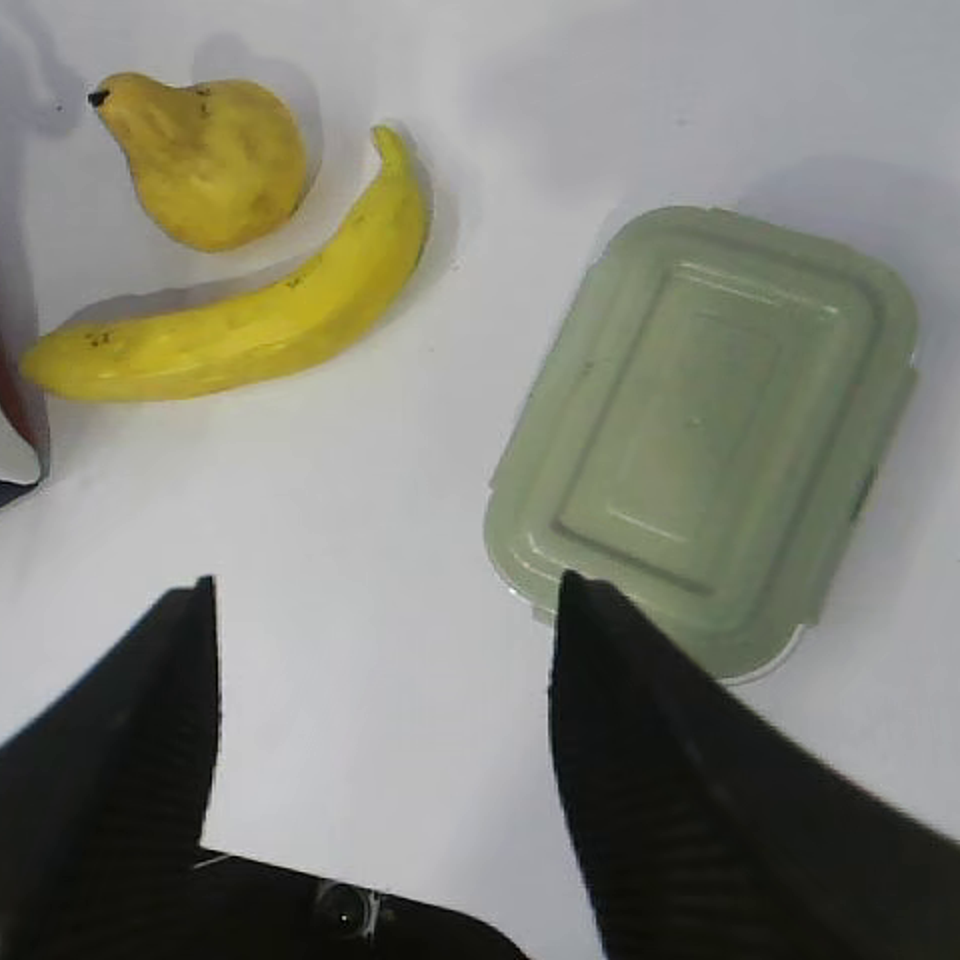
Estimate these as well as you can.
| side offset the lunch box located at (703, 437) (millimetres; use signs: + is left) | -105 |
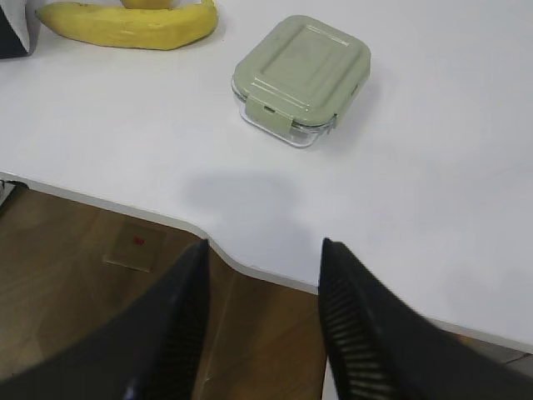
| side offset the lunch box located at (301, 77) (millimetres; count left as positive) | -41 |
